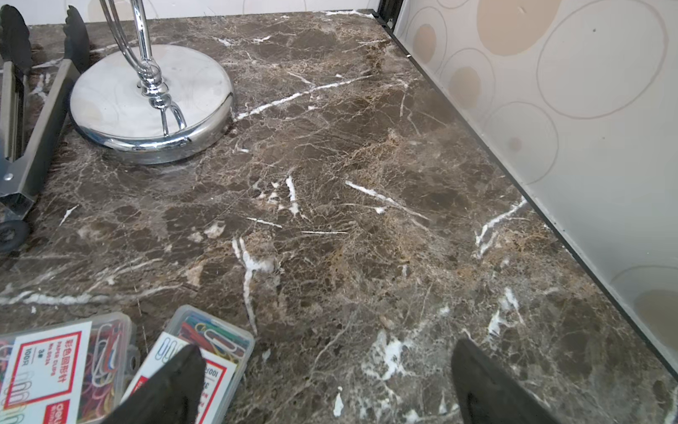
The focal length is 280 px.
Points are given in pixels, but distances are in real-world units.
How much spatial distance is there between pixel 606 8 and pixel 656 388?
0.310 meters

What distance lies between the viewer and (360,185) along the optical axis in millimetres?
276

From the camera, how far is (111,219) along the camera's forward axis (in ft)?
0.701

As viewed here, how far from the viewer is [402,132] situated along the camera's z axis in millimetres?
324

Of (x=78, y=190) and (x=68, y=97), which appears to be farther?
(x=68, y=97)

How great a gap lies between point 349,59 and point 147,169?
0.281 metres

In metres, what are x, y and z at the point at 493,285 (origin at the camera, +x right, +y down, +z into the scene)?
(0.131, 0.058, 0.249)

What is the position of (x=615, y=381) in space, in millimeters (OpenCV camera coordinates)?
(209, 119, 229)

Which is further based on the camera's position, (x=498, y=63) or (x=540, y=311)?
(x=498, y=63)

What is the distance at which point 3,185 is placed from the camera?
0.193 m

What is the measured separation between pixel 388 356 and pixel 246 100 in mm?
270

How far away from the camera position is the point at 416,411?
193 millimetres

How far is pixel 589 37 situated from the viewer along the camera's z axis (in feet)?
0.944

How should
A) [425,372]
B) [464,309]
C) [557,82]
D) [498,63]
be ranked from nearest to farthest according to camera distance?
[425,372], [464,309], [557,82], [498,63]

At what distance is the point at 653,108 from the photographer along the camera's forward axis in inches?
10.35

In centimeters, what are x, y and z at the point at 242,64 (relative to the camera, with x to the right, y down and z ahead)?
(-12.0, -16.9, 33.4)

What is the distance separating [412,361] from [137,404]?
7.09 inches

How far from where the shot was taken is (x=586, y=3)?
0.282 meters

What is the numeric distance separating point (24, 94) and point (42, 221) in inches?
5.28

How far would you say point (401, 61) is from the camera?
400mm

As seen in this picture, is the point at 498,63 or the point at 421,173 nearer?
the point at 421,173

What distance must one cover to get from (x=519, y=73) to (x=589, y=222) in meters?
0.184

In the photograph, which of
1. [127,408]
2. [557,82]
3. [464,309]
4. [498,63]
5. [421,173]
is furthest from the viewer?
[498,63]
